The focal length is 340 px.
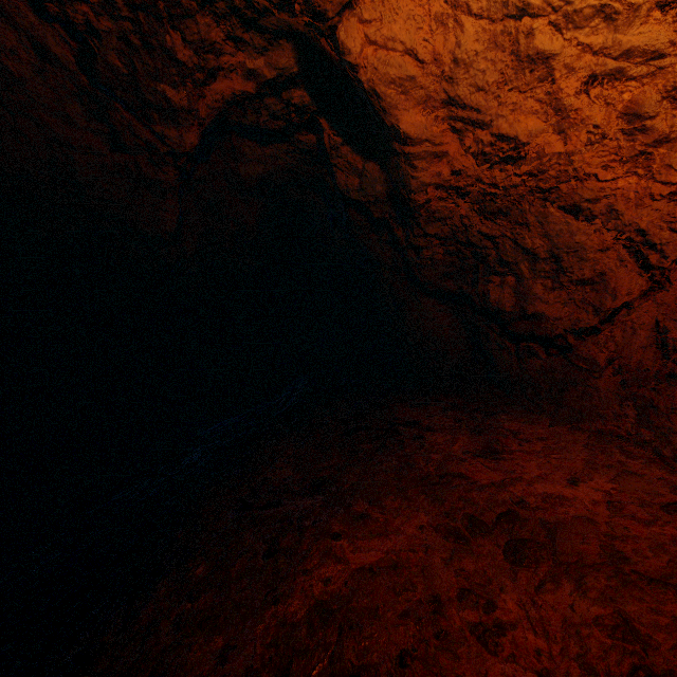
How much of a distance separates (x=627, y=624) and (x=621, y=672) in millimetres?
182

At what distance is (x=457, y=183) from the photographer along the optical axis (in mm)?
3566

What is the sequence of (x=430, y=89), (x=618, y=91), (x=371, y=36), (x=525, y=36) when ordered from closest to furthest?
1. (x=618, y=91)
2. (x=525, y=36)
3. (x=371, y=36)
4. (x=430, y=89)

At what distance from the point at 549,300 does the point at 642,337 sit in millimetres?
783

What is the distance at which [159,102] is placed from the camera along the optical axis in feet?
10.7

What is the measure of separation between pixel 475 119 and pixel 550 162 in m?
0.80

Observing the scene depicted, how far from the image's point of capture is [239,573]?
1.89 meters

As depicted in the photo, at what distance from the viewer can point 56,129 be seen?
128 inches

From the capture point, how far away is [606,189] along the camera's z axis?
274 cm

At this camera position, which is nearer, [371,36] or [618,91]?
[618,91]

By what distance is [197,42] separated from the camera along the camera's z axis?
2.99m

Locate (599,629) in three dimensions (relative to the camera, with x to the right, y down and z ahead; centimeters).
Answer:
(99, 110, 128)

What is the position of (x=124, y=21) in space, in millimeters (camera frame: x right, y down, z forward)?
(-1802, -2665, 2848)

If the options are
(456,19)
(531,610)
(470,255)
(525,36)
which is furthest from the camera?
(470,255)

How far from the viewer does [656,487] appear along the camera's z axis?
189 cm

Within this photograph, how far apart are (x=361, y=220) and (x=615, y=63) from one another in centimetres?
271

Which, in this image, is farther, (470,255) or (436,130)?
(470,255)

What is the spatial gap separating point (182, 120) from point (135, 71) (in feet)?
1.63

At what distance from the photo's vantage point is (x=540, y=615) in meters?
1.42

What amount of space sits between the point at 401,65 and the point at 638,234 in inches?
98.2

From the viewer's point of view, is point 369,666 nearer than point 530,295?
Yes

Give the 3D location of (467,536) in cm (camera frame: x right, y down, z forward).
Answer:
(72, 111, 189)

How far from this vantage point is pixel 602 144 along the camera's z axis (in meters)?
2.64
